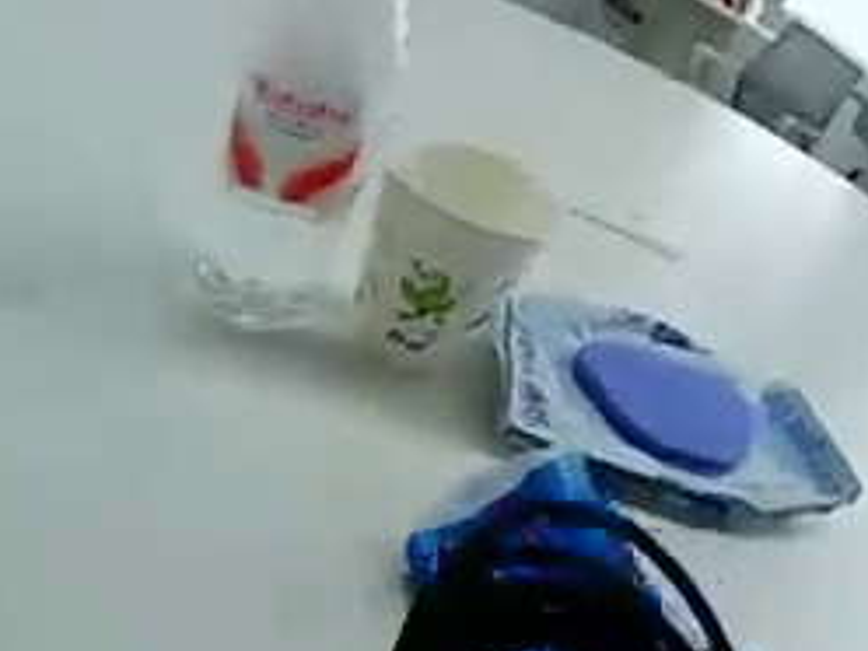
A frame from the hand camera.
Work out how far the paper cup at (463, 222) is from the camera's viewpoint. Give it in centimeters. 25.6 cm
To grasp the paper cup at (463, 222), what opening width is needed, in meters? 0.060 m
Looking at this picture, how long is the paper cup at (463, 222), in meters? 0.095 m
